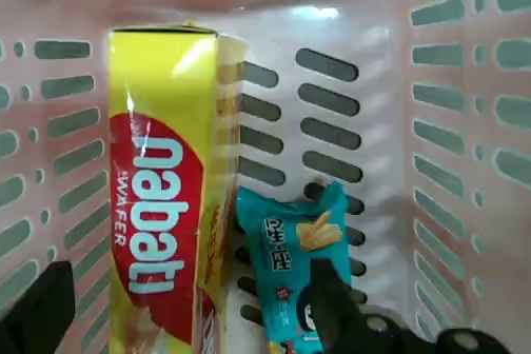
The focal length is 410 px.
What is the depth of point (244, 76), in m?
0.218
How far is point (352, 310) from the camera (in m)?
0.104
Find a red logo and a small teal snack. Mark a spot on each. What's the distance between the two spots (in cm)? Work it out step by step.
Red logo: pixel (156, 170), depth: about 13.3 cm
Small teal snack: pixel (294, 233), depth: about 19.0 cm
Gap in the image plane: about 6.7 cm
Depth gap = 19.0 - 13.3 = 5.7 cm
Distance = sqrt(gap in the image plane^2 + depth gap^2) = sqrt(6.7^2 + 5.7^2) = 8.8 cm
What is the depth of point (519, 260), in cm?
12.5
